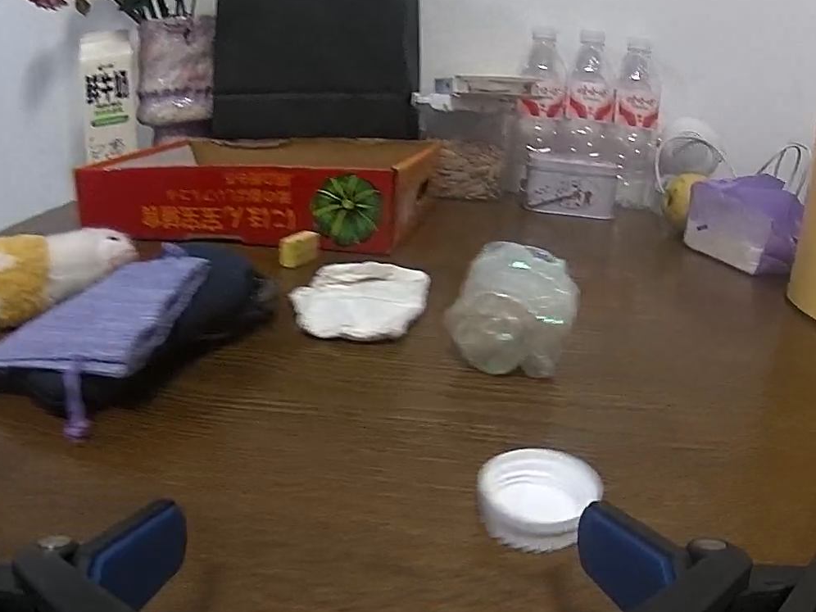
Input: If the camera's view of one object were obstructed by the other after lining them up, which would be doing the obstructing, the white bottle cap seen at 539,496 or the small yellow block seen at 299,248?
Output: the white bottle cap
Input: For someone opposite the camera, to bring the small yellow block seen at 299,248 closer to the white bottle cap seen at 539,496, should I say move it to your left or right?
Output: left
Input: After applying np.flipud to the image, which would appear higher, the white bottle cap seen at 539,496 or the small yellow block seen at 299,248?
Output: the white bottle cap
Input: If a crop box centered on the small yellow block seen at 299,248 were slid until it was centered on the white bottle cap seen at 539,496, would it slide right or left?
Output: right
Input: If you kept only the pixel columns with index above width / 2, would the part of the red cardboard tray seen at 252,206 still be visible?
Output: no
